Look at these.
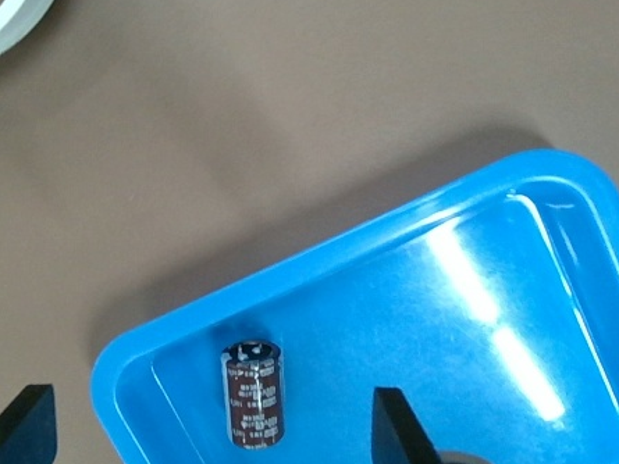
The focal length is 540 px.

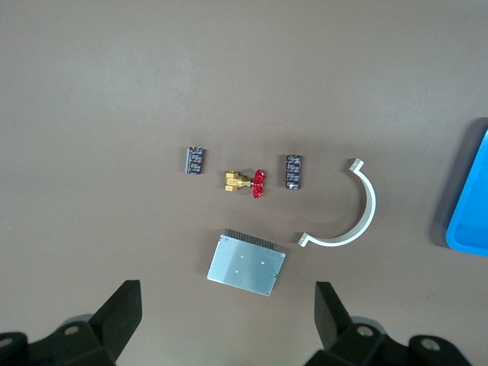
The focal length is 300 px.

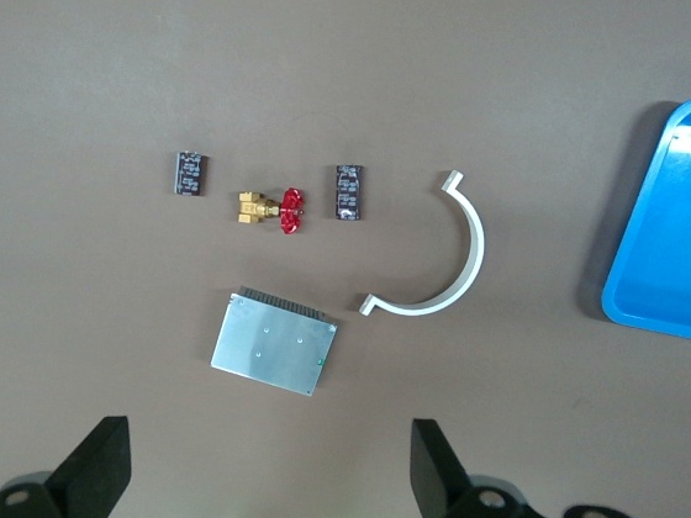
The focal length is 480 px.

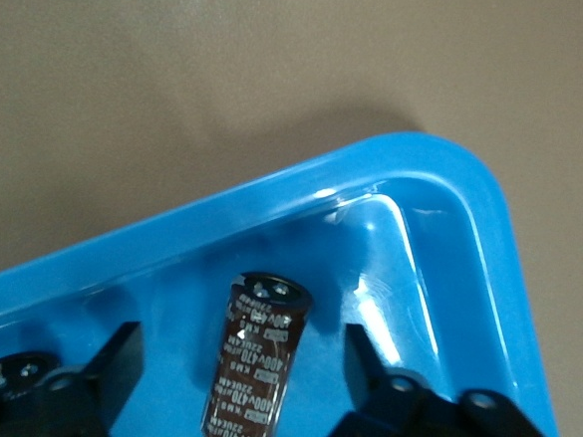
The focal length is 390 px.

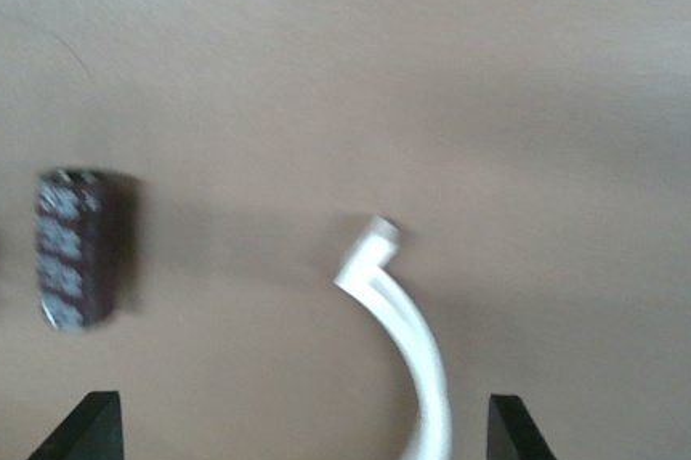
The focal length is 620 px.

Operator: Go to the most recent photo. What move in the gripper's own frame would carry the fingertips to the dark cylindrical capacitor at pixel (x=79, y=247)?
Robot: left 9.2 centimeters, up 3.4 centimeters and forward 7.8 centimeters
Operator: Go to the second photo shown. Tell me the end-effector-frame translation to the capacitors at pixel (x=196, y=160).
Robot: left 8.1 centimeters, up 7.6 centimeters and forward 37.7 centimeters
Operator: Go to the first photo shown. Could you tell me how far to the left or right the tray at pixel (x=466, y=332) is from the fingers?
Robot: right 12.1 centimeters
